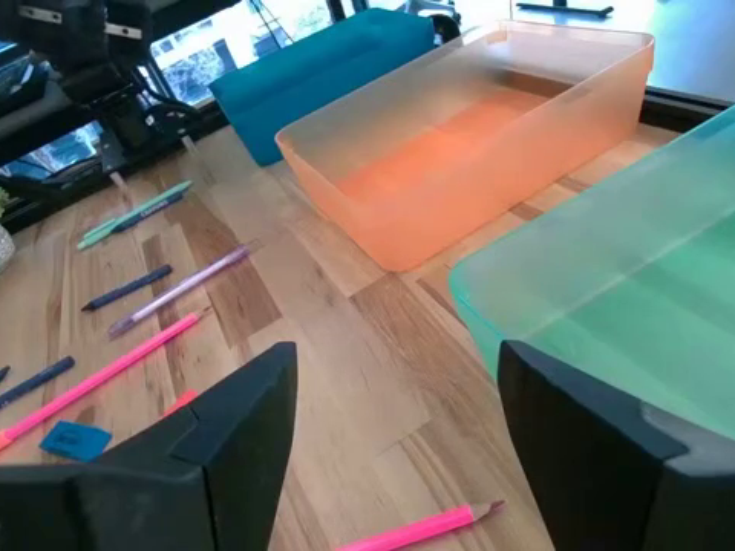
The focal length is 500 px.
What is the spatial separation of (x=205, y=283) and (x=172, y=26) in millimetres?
844

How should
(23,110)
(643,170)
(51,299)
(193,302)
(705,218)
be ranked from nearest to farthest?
(643,170) < (705,218) < (193,302) < (51,299) < (23,110)

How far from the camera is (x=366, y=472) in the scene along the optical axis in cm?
24.8

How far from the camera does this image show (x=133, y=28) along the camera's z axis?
51.4 centimetres

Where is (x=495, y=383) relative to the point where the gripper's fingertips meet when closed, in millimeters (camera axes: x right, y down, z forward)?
(59, 39, 155)

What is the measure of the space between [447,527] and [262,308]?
0.211 metres

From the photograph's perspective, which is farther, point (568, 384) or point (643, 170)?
point (643, 170)

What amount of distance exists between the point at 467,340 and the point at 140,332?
0.262 metres

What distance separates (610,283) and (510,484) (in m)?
0.134

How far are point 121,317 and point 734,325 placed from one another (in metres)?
0.428

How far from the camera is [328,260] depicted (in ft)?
1.279

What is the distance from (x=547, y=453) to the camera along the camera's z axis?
0.085 m

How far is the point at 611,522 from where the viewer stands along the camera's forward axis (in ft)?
0.224

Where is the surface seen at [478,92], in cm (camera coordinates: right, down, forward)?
(11.5, -19.0, 51.6)

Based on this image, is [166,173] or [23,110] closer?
[166,173]

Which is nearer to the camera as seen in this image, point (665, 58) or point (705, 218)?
point (705, 218)

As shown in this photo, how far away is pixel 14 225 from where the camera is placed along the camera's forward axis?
2.141ft

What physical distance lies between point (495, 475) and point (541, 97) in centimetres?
38.2

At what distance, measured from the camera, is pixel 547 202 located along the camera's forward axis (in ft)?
1.185

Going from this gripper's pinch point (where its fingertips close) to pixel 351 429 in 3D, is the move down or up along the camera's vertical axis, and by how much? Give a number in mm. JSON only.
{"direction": "down", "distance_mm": 65}

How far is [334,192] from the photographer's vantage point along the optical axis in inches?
13.48

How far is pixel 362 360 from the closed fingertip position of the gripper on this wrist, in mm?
198

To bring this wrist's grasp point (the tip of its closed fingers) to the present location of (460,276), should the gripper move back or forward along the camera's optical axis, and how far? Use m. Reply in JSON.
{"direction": "forward", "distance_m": 0.125}

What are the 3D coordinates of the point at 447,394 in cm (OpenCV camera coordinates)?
(4.3, 6.4, 26.8)

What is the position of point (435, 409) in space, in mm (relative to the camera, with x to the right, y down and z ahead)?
(36, 71, 263)

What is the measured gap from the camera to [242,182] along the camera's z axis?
0.549m

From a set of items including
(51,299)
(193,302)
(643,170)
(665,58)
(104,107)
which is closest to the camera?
(643,170)
